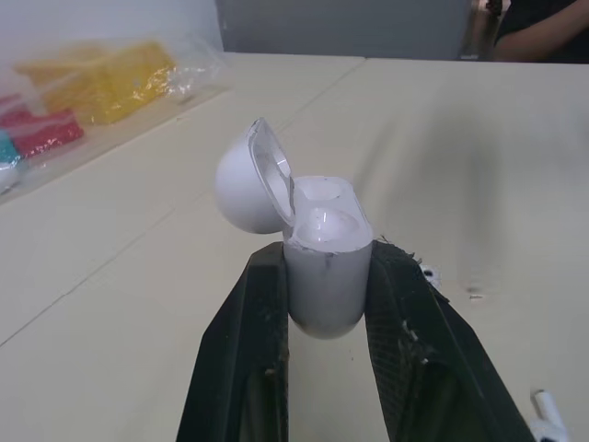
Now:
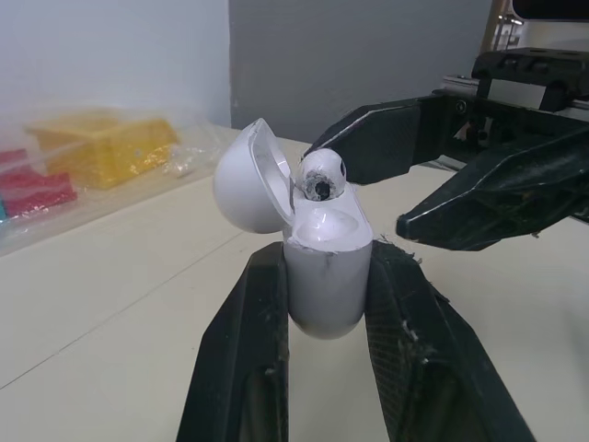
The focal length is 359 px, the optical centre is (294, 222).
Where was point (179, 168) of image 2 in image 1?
[182, 90]
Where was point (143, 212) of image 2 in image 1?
[154, 136]
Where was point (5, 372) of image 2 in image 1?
[61, 282]
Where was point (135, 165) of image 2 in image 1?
[137, 91]
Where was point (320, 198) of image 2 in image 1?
moved
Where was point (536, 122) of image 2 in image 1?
out of view
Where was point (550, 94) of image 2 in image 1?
out of view
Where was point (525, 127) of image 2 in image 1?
out of view
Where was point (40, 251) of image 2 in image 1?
[63, 182]
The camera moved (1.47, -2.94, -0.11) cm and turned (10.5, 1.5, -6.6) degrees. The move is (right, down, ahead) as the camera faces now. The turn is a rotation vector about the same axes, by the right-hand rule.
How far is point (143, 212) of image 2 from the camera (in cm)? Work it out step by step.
Match in image 1: (154, 136)
Lens distortion: small
Without the rotation = (154, 136) rotated by (-10.5, -1.5, 6.6) degrees = (154, 187)
Parallax in y = 187 − 212 = -25 px
Pixels from centre = 187 − 222 = -35 px
Depth = (focal length × move down − pixels from centre × move ahead) / parallax = (359 × (-2.94) − (-35) × (-0.11)) / (-25) = (-1055.46 − 3.85) / (-25) = -1059.31 / (-25) = 42.4 cm
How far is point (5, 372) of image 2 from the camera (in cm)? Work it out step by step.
Match in image 1: (61, 282)
Lens distortion: small
Without the rotation = (61, 282) rotated by (-10.5, -1.5, 6.6) degrees = (27, 324)
Parallax in y = 324 − 372 = -48 px
Pixels from centre = 324 − 222 = 102 px
Depth = (focal length × move down − pixels from centre × move ahead) / parallax = (359 × (-2.94) − 102 × (-0.11)) / (-48) = (-1055.46 − (-11.22)) / (-48) = -1044.24 / (-48) = 21.8 cm
